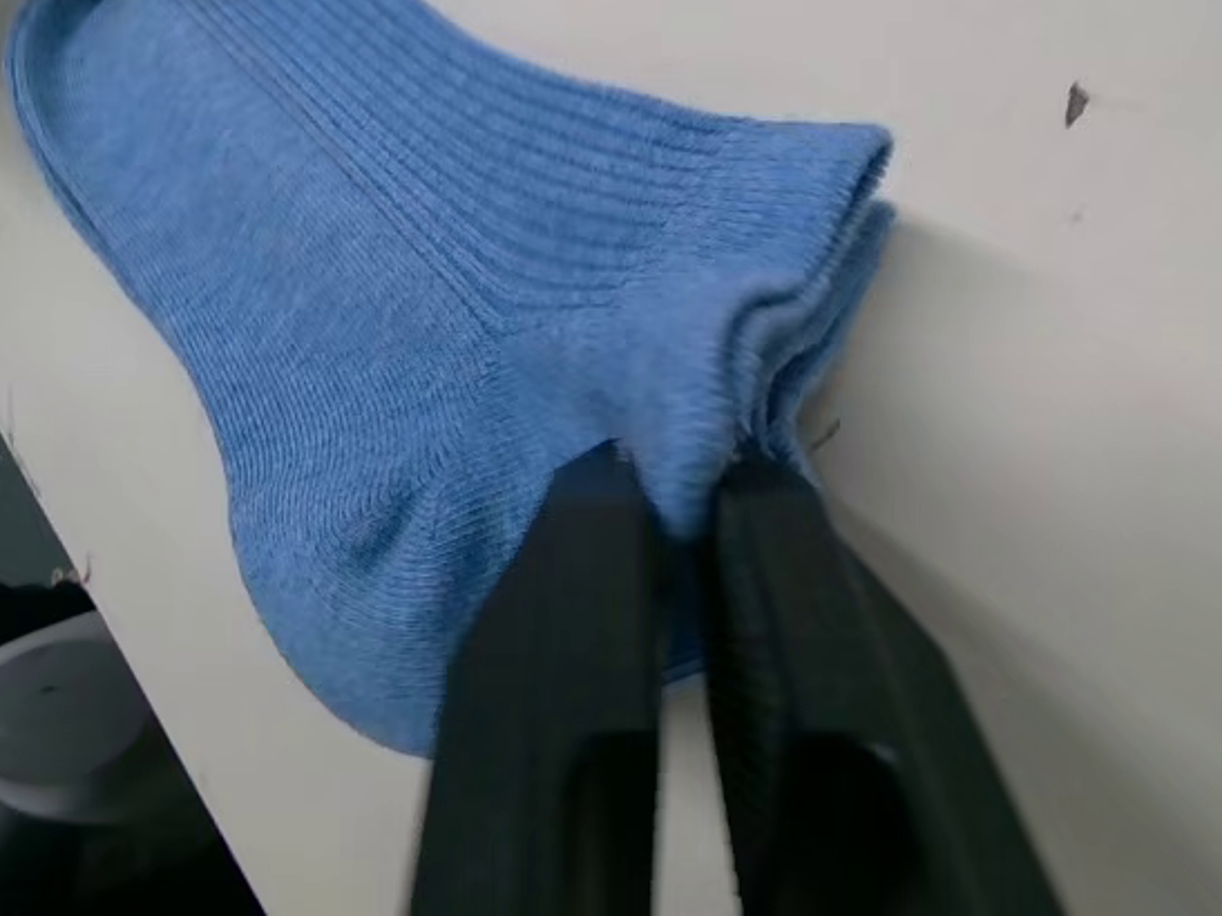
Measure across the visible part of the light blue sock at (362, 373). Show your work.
Real size ≈ 10.5 cm
Opposite edges: (270, 631), (481, 44)
Apparent size = √((481 - 270)² + (631 - 44)²) = 624 px
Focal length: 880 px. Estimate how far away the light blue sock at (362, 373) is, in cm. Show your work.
Distance = focal length × real size / apparent size = 880 × 10.5 / 624 = 14.8 cm
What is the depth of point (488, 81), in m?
0.153
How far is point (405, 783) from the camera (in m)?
0.116
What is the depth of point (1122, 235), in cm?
11.4
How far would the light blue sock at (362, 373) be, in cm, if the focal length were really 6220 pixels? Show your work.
Distance = focal length × real size / apparent size = 6220 × 10.5 / 624 = 104.7 cm
